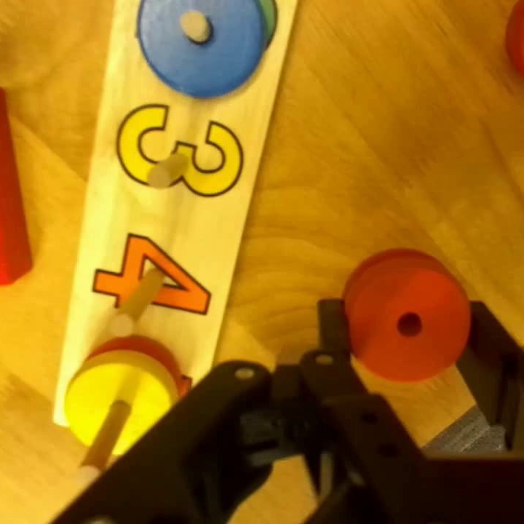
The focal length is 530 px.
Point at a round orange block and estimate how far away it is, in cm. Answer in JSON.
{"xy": [414, 350], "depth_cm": 16.4}
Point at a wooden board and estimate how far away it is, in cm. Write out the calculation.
Pixel: (129, 211)
Endpoints: (86, 198), (245, 222)
Span in the image = √((245 - 86)² + (222 - 198)²) = 161 px
True span ≈ 5.3 cm
Distance = focal length × true span / span in the image = 530 × 5.3 / 161 = 17.4 cm
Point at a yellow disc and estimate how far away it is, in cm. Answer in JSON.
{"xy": [118, 397], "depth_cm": 18.0}
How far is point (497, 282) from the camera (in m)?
0.21
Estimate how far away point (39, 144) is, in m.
0.18
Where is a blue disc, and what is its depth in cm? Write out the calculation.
Pixel: (202, 54)
Endpoints: (141, 49), (266, 49)
Span in the image = 266 - 141 = 125 px
True span ≈ 3.6 cm
Distance = focal length × true span / span in the image = 530 × 3.6 / 125 = 15.3 cm
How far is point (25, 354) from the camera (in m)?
0.21
